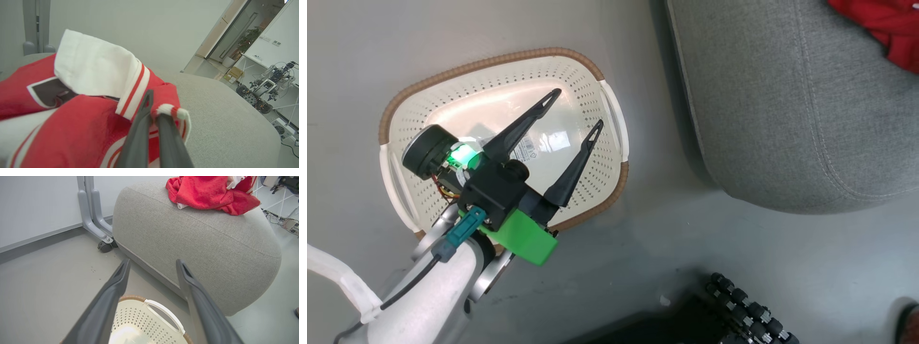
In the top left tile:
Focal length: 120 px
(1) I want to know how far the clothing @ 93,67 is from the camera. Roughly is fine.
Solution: 15 cm
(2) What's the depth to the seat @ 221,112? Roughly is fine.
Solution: 41 cm
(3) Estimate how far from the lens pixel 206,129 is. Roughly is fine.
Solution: 29 cm
